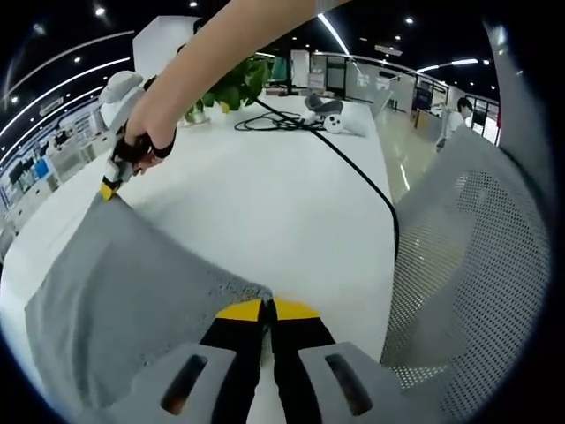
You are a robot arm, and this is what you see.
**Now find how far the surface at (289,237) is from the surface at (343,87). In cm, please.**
577 cm

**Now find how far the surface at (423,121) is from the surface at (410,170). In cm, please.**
272 cm

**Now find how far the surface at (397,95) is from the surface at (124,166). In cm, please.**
612 cm

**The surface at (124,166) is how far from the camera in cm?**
18 cm

